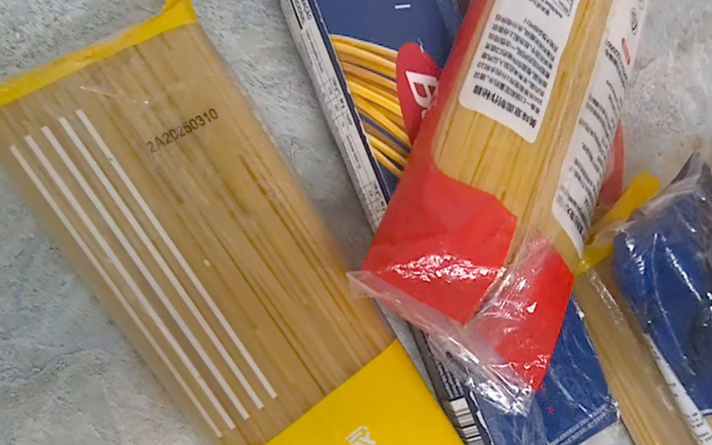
Operator: Camera-wise, the blue-topped pack at (699,308) or the spot at (660,439), which is closer?
Robot: The blue-topped pack at (699,308).
Operator: The spot at (494,229) vs the spot at (260,100): is the first one farther from the camera? Return a boolean.
Robot: False
Operator: Distance from the blue-topped pack at (699,308) to the spot at (494,229)? I need it in centimeters.
Robot: About 9.3 cm.
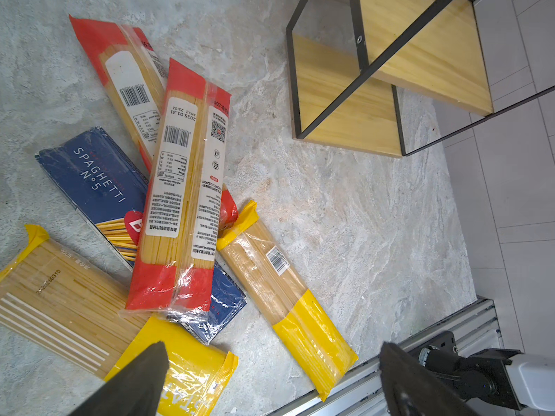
Operator: Camera-wise, the spot at (211,121) or the spot at (237,152), which is closer?
Robot: The spot at (211,121).
Operator: The barcode-labelled yellow pack at (286,298) vs the spot at (463,223): is the first one farther from the camera? Return a boolean.
Robot: False
Operator: Distance from the spot at (360,115) to the barcode-labelled yellow pack at (286,298)? I need it in centimeters.
Robot: About 39.9 cm.
